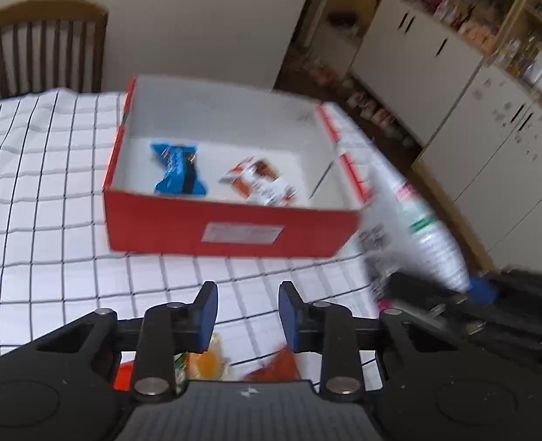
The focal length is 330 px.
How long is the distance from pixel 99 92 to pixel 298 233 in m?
0.96

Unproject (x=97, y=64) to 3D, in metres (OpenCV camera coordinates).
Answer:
(-0.554, -0.504, 0.856)

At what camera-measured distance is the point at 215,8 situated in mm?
1000

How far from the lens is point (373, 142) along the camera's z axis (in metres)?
2.21

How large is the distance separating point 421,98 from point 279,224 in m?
2.11

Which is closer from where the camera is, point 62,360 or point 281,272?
point 62,360

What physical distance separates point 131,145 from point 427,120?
6.796ft

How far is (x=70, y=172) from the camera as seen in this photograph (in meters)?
0.37

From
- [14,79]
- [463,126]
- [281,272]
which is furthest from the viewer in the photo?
[463,126]

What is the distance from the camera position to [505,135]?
58.96 inches

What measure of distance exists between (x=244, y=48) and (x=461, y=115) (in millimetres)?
1414

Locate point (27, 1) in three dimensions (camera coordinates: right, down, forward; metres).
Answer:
(-0.745, -0.685, 0.625)

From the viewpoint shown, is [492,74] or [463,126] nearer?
[492,74]

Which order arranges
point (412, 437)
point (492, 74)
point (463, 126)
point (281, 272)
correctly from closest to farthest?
point (412, 437), point (281, 272), point (492, 74), point (463, 126)

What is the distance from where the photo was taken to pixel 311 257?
415 mm

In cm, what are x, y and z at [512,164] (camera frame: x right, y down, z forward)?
(140.6, -30.6, 148.8)

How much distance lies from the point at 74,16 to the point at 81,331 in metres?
1.07

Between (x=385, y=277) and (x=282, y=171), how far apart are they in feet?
1.15

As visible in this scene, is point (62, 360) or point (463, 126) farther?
point (463, 126)

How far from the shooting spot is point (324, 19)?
8.643ft

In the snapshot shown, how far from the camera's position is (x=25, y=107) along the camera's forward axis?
39.9 centimetres

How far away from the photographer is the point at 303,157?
0.51 m

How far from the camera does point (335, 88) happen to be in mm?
2526
